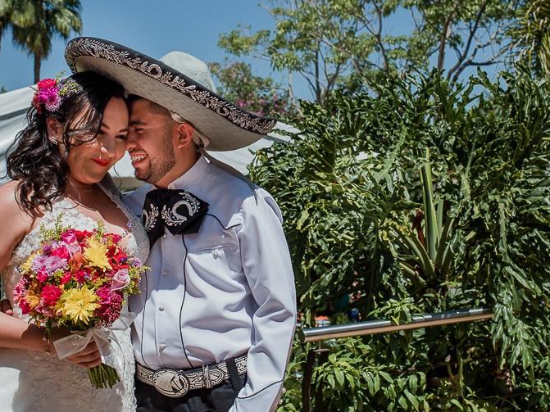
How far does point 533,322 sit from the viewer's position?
2777 millimetres

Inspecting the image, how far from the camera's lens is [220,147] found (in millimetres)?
2207

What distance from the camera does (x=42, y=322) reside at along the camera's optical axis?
1.70 meters

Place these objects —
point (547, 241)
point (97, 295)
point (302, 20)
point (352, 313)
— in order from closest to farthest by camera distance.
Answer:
point (97, 295) → point (547, 241) → point (352, 313) → point (302, 20)

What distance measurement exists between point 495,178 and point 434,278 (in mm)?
469

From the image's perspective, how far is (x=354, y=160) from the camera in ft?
9.69

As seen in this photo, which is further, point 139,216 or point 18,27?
point 18,27

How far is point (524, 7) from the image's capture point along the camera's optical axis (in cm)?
937

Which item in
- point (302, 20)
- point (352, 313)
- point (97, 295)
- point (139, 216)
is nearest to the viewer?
point (97, 295)

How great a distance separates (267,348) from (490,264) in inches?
47.4

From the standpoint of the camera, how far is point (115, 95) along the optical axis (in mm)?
2021

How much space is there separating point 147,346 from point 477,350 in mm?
1607

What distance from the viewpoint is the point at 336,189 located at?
2.83 metres

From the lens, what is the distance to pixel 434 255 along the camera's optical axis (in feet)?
9.62

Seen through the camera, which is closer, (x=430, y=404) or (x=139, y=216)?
(x=139, y=216)

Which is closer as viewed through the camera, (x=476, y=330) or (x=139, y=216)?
(x=139, y=216)

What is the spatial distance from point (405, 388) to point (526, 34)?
23.2ft

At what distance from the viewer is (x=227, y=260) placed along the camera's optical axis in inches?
77.6

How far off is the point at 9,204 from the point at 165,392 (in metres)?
0.60

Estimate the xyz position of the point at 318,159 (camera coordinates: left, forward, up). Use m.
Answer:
(-0.17, 2.96, 0.18)

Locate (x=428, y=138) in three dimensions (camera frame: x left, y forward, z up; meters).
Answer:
(-0.59, 2.94, 0.26)

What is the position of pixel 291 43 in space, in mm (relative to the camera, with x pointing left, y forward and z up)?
(-398, 18558, 3939)

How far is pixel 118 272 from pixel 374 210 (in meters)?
1.22
